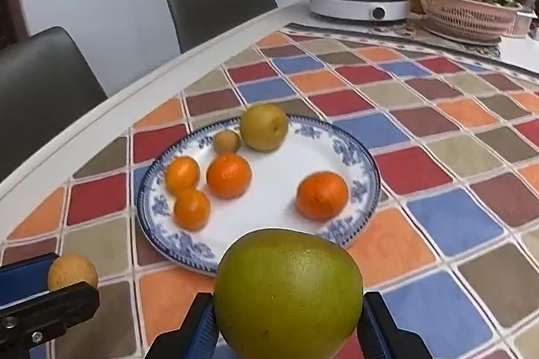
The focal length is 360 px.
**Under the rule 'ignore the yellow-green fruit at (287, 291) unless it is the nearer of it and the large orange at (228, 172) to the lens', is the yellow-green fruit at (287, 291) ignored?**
no

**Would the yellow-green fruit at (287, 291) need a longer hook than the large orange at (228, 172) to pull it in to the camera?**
no

